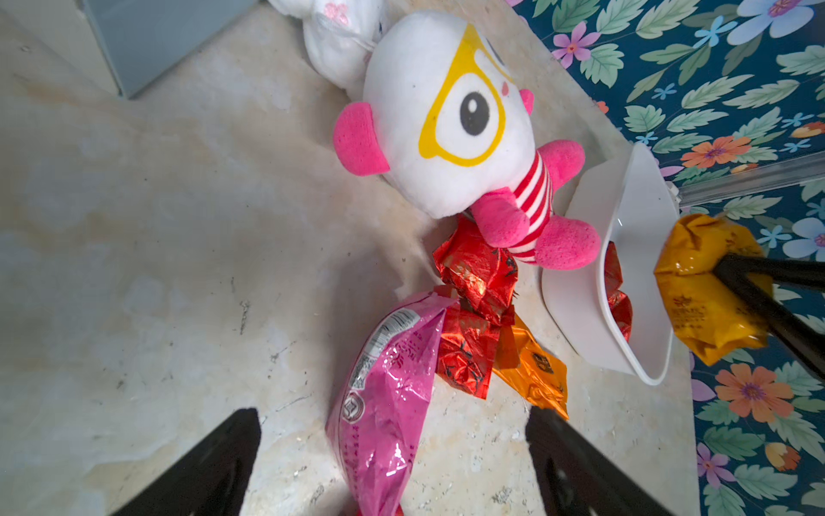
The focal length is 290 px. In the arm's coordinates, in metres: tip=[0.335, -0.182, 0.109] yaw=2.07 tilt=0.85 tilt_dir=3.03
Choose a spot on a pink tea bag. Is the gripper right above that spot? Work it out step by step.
Pink tea bag: pixel (383, 357)
Where the gripper would land: (313, 376)
Error right in the picture ~ 0.027 m
Error up in the picture ~ 0.012 m
Picture right, in the arm's axes = (cos(yaw), sin(yaw)) = (cos(2.07), sin(2.07)) = (-0.479, 0.878)
Picture up, in the arm's axes = (-sin(yaw), cos(yaw)) = (-0.878, -0.479)
Move = error right * picture right + error up * picture up = 0.027 * (-0.479, 0.878) + 0.012 * (-0.878, -0.479) = (-0.023, 0.018) m
New position = tip + move = (0.335, -0.182) + (-0.023, 0.018) = (0.312, -0.164) m
Distance to move = sqrt((-0.023)**2 + 0.018**2) = 0.029 m
Lined up (within 0.02 m)? 0.029 >= 0.02, so no
